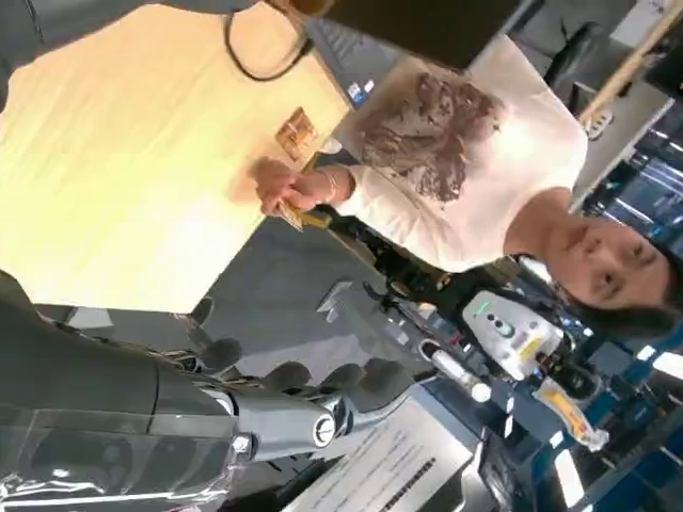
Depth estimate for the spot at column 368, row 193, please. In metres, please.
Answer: 0.956 m.
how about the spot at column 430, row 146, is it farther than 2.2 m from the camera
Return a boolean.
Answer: False
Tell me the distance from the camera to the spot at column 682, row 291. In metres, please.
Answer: 0.795 m.
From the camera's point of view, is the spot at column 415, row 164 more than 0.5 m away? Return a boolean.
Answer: True
